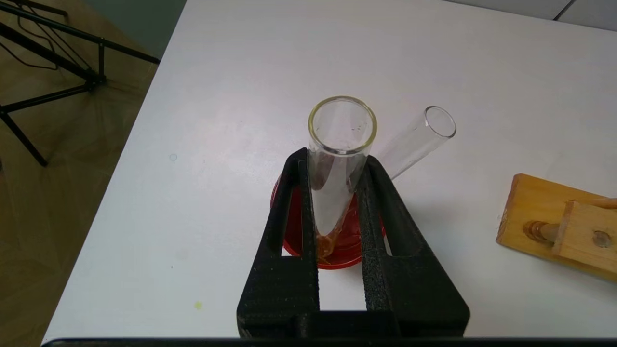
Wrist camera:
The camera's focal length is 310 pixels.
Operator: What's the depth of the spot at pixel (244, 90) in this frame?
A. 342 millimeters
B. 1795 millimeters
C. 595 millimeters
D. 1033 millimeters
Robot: A.
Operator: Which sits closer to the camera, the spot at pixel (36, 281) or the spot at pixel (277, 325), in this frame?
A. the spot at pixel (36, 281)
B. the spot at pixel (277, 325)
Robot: B.
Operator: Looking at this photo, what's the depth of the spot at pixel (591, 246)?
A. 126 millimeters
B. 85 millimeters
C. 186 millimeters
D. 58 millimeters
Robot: C.
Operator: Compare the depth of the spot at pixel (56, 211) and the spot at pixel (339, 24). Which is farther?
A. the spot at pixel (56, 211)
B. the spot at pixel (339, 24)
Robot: A.
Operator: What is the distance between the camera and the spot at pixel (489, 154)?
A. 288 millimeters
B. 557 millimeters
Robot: A.
